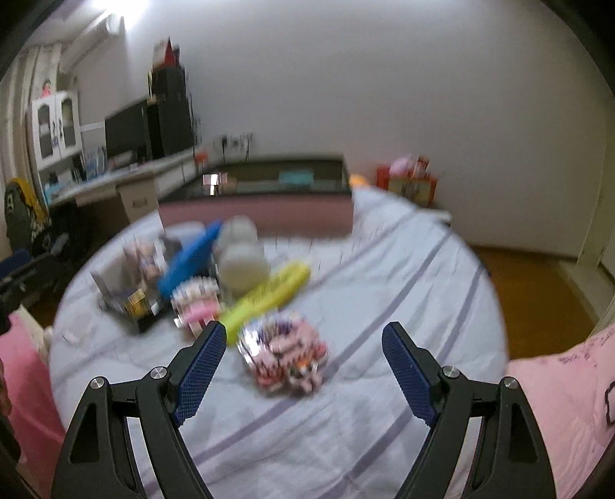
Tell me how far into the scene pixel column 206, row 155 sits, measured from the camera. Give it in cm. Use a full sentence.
The range from the camera to pixel column 206, row 155 is 126.2 centimetres.
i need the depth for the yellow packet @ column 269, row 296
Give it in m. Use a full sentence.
From where the picture was taken, the yellow packet @ column 269, row 296 is about 0.184 metres away.
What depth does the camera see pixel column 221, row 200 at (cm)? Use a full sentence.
The range from the camera to pixel column 221, row 200 is 28.0 centimetres.
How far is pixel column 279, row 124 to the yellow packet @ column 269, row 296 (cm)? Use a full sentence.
Measured point to point, pixel column 279, row 124 and the yellow packet @ column 269, row 296 are 130.8 centimetres apart.
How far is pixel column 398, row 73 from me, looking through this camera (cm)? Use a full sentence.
Pixel column 398, row 73 appears at a camera distance of 92.0 centimetres.
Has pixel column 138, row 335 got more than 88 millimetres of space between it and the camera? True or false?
true
